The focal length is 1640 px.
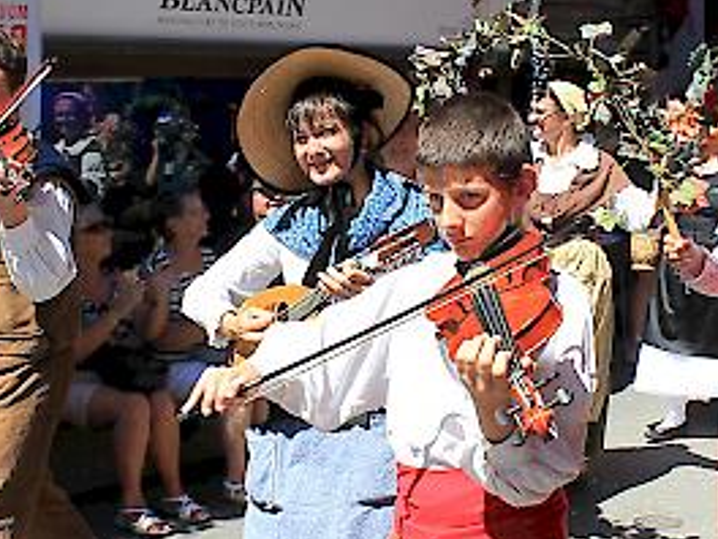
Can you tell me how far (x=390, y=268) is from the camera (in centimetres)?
319

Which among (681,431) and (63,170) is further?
(681,431)

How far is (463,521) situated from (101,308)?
4.07 m

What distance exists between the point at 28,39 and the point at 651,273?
3.47 m

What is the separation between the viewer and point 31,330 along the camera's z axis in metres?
4.23

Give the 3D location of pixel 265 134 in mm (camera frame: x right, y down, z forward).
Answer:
(-213, -306, 3737)

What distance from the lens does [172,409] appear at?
22.2 ft

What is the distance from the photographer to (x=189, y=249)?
701cm

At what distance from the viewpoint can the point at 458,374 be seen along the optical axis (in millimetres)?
2680

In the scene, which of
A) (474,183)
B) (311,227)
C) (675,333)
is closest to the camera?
(474,183)

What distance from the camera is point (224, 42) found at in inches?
337

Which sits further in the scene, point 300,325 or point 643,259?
point 643,259

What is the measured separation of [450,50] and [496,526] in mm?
2282

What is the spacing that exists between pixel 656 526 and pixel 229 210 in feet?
10.6

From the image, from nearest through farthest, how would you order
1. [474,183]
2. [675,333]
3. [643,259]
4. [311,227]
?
[474,183]
[311,227]
[643,259]
[675,333]

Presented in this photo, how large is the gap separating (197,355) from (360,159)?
3413 mm

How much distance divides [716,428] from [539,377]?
19.9 feet

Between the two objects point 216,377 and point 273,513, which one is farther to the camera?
point 273,513

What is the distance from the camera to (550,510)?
9.44 ft

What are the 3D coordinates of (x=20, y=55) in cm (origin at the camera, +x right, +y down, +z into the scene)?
(-84, -53, 411)

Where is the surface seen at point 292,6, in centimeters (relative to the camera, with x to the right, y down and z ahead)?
(-36, -141, 882)

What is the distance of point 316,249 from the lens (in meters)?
3.62

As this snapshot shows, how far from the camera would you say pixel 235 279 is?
12.0ft
